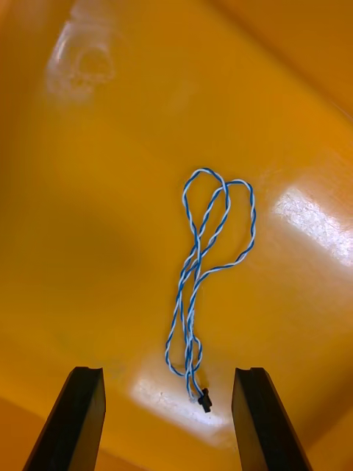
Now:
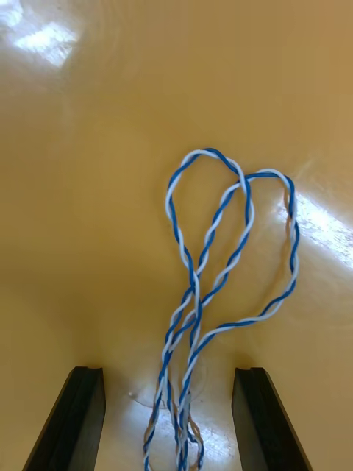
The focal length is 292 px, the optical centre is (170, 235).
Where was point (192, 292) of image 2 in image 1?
[196, 248]
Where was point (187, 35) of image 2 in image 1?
[194, 110]
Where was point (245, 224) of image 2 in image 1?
[226, 209]
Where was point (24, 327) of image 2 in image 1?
[99, 267]
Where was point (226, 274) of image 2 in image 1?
[215, 237]
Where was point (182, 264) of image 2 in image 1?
[190, 232]
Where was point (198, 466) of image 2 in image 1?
[198, 359]
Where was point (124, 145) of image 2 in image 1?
[160, 166]
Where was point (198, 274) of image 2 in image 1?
[199, 237]
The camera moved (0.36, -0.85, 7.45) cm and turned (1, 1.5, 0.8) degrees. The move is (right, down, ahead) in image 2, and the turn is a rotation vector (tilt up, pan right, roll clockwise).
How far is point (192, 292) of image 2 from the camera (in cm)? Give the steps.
In image 1: (196, 248)
Lens distortion: small
Corrected for the turn = (196, 248) rotated by (-1, -1.5, -0.8) degrees = (189, 253)
Disparity in y = 253 - 292 = -39 px
Pixels from centre = 253 - 235 = 18 px
Depth = (focal length × move down - pixels from centre × move ahead) / disparity = (292 × (-0.85) - 18 × 7.45) / (-39) = (-248.2 - 134.1) / (-39) = -382.3 / (-39) = 9.8 cm
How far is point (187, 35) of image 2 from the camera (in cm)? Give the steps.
In image 1: (194, 110)
Lens distortion: small
Corrected for the turn = (194, 110) rotated by (-1, -1.5, -0.8) degrees = (184, 116)
Disparity in y = 116 - 35 = 81 px
Pixels from centre = 116 - 235 = -119 px
Depth = (focal length × move down - pixels from centre × move ahead) / disparity = (292 × (-0.85) - (-119) × 7.45) / 81 = (-248.2 - (-886.55)) / 81 = 638.35 / 81 = 7.9 cm
